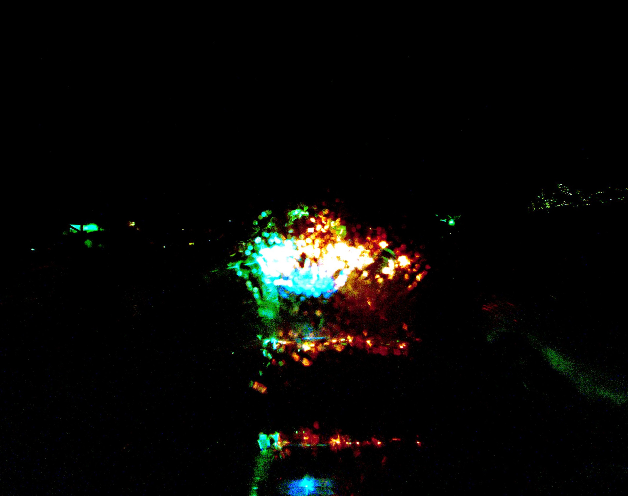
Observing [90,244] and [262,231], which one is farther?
[262,231]

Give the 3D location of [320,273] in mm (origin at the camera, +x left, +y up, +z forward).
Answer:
(-46, -698, 6249)

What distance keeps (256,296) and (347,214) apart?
4409 centimetres

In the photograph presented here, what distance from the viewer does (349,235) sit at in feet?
153

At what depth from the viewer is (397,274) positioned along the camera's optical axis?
33.6 feet

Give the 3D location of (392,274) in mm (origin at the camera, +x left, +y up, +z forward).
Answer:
(-3228, -1208, 10260)

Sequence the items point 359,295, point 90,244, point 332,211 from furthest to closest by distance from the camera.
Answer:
point 332,211 → point 359,295 → point 90,244

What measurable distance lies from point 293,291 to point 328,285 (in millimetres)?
945

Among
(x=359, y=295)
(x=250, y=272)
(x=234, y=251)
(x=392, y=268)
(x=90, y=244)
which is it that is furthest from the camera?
(x=234, y=251)

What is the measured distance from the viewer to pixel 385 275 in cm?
1015

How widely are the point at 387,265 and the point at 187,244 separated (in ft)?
52.9

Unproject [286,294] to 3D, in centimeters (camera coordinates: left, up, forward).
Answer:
(84, -126, 622)

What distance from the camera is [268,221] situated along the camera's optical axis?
15.9m

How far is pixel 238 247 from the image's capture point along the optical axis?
106ft

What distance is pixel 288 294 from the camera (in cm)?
622

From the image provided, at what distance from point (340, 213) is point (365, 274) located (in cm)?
4025

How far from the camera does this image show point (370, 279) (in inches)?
410

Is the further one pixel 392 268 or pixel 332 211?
pixel 332 211

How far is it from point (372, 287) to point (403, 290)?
157 cm

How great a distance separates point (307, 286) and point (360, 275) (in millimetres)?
7157

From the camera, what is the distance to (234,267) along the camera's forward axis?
20.4 meters

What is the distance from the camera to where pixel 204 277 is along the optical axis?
12.7m

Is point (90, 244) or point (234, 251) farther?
point (234, 251)
